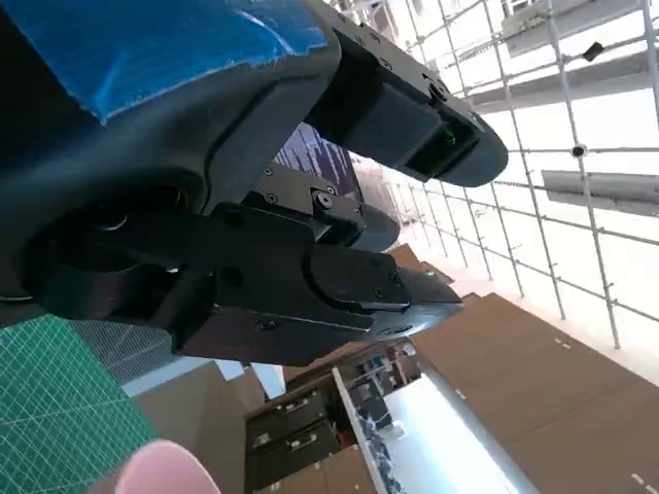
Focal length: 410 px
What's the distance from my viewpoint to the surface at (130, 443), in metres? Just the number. 0.411
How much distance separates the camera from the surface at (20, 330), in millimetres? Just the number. 327
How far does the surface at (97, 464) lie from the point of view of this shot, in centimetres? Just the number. 34.7
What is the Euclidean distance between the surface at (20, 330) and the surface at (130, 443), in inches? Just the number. 6.5
